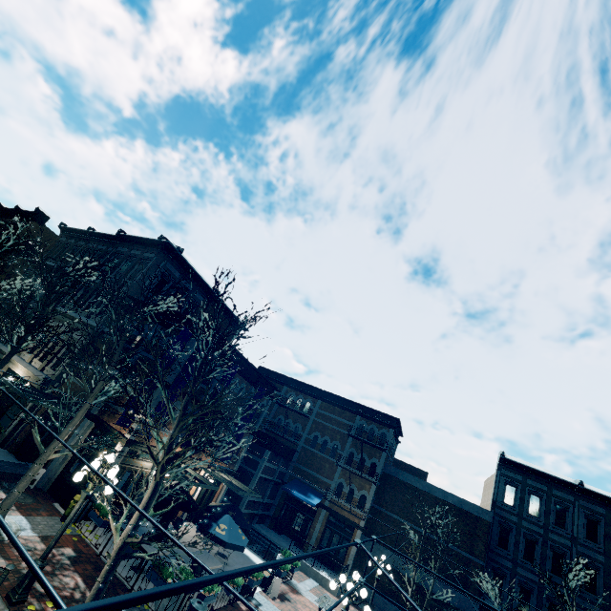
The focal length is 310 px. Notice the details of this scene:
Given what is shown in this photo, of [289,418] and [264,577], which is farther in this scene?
[289,418]

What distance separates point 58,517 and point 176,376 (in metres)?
6.79

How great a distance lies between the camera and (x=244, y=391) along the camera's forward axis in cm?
2089

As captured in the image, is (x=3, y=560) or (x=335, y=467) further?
(x=335, y=467)

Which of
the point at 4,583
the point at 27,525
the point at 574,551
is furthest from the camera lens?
the point at 574,551

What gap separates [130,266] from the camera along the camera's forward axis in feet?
69.8

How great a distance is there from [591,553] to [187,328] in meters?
30.8

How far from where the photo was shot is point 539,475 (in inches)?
950

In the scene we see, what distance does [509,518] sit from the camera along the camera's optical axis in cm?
2331

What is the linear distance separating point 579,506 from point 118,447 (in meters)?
31.0

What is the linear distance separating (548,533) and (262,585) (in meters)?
21.2

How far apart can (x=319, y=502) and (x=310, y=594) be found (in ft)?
22.7

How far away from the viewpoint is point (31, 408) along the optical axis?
1644 cm

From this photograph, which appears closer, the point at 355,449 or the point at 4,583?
the point at 4,583

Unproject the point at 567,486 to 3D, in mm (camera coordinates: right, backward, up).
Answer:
(19984, -23297, -13796)

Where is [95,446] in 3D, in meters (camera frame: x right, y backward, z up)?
(-8.14, -11.87, -5.47)

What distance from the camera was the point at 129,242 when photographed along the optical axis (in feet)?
75.8

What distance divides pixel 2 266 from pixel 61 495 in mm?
24713

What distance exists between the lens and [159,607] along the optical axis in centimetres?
986

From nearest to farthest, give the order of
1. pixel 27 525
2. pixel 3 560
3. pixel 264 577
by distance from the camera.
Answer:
1. pixel 3 560
2. pixel 27 525
3. pixel 264 577

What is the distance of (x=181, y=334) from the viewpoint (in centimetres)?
1530

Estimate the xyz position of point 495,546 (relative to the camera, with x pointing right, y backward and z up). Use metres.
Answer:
(14.19, -22.77, -17.96)

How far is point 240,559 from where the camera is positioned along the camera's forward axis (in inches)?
685
